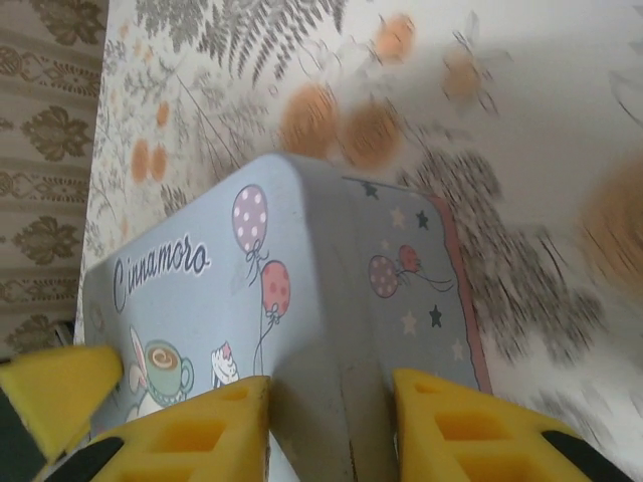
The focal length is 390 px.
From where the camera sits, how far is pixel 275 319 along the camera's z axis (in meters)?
0.09

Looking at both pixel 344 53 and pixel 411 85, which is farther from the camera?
pixel 344 53

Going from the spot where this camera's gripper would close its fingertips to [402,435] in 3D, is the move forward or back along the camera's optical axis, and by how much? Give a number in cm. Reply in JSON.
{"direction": "back", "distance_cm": 1.9}

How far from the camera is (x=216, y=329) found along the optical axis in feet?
0.36

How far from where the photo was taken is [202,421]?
0.234 feet

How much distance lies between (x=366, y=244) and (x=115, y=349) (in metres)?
0.13

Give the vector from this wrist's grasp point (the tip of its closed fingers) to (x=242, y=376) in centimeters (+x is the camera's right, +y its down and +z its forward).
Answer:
(-2.2, -0.1, 0.7)

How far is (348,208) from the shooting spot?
0.09 metres

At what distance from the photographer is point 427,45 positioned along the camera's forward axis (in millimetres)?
148

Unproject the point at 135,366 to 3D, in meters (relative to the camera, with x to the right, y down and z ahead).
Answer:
(-0.074, 0.049, 0.152)

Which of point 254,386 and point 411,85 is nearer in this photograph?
point 254,386

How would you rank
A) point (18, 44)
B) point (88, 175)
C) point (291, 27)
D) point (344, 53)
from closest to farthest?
point (344, 53) → point (291, 27) → point (18, 44) → point (88, 175)

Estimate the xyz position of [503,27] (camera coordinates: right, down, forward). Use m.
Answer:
(0.060, -0.071, 0.129)

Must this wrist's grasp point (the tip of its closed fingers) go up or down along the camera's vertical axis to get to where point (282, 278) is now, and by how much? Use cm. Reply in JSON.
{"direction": "up", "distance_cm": 2.7}

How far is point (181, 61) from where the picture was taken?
0.29 meters

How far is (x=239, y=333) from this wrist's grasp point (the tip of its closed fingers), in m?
0.03

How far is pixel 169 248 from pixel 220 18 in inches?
7.63

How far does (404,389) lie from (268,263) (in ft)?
0.13

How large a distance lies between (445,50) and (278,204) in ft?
0.32

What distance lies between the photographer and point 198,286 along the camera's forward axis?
0.12 meters

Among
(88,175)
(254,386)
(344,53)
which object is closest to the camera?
(254,386)

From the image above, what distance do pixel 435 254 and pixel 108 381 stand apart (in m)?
0.14

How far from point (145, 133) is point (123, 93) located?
2.96 inches

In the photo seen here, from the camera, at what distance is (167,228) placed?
131 mm

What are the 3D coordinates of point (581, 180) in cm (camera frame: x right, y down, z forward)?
(7.5, -1.8, 11.3)

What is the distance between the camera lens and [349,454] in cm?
7.4

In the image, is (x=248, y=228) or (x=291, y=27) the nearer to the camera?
(x=248, y=228)
